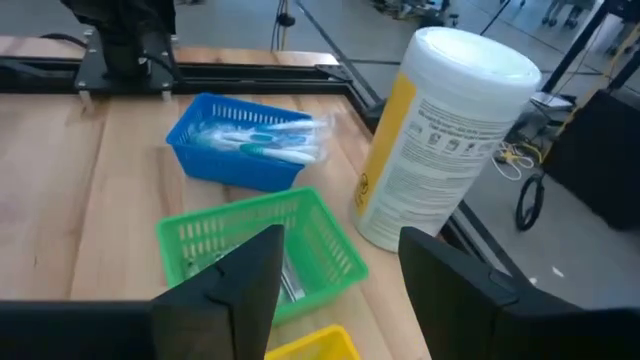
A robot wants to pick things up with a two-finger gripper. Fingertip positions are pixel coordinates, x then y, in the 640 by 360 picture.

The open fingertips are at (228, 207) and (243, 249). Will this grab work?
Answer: Yes

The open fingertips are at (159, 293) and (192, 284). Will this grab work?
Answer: Yes

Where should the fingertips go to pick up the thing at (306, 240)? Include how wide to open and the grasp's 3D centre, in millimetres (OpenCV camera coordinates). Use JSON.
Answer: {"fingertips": [[284, 297], [304, 343]], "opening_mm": 41, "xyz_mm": [-19, 112, 263]}

